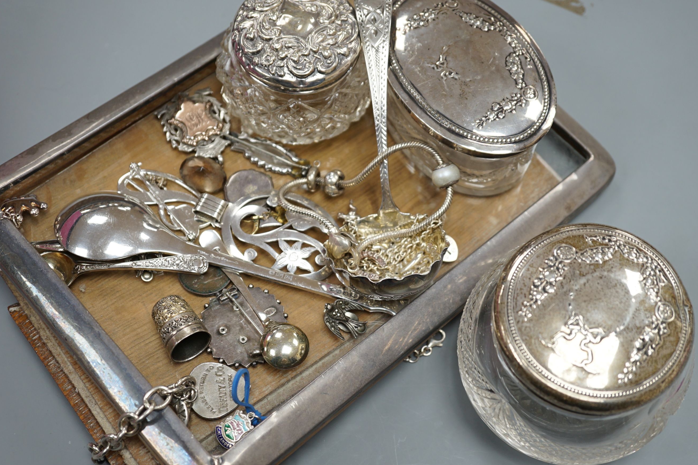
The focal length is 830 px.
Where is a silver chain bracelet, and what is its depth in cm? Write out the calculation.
Pixel: (141, 414)
Edge pixels: (91, 453), (194, 382)
Apparent span = sqrt((194 - 91)**2 + (453 - 382)**2) = 125 px
Real span ~ 4.0 cm
Depth = focal length * real span / apparent span = 830 * 4.0 / 125 = 26.6 cm
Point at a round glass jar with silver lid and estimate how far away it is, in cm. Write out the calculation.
Pixel: (578, 346)
Edge pixels: (511, 444), (647, 246)
Apparent span = sqrt((647 - 511)**2 + (444 - 246)**2) = 240 px
Real span ~ 7.4 cm
Depth = focal length * real span / apparent span = 830 * 7.4 / 240 = 25.6 cm
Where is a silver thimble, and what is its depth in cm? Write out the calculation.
Pixel: (180, 328)
Edge pixels: (162, 297), (196, 356)
Apparent span = sqrt((196 - 162)**2 + (356 - 297)**2) = 68 px
Real span ~ 2.3 cm
Depth = focal length * real span / apparent span = 830 * 2.3 / 68 = 28.1 cm
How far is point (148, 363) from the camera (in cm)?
28.0
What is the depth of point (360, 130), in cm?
32.7
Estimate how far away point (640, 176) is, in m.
0.35
